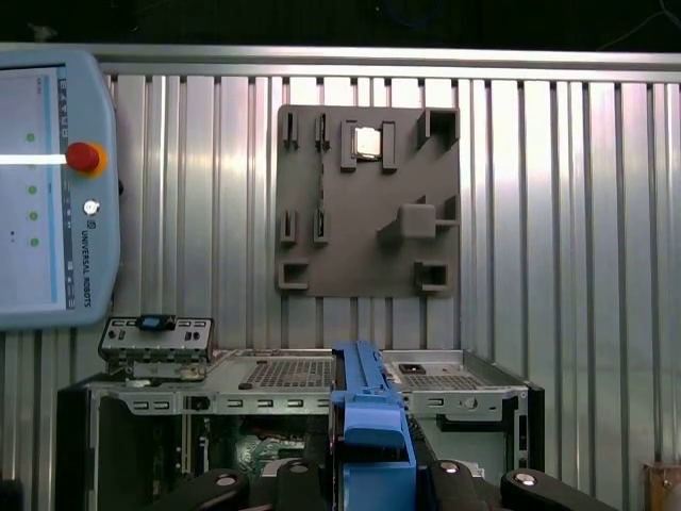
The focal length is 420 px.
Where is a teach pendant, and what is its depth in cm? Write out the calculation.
Position in the image: (48, 192)
Opposite edges: (60, 49), (60, 326)
Size in the image = 326 - 49 = 277 px
Actual size ≈ 29.2 cm
Distance = focal length · actual size / size in the image = 420 · 29.2 / 277 = 44.3 cm
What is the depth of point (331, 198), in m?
0.474
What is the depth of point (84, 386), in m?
0.311
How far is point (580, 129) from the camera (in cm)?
49.7
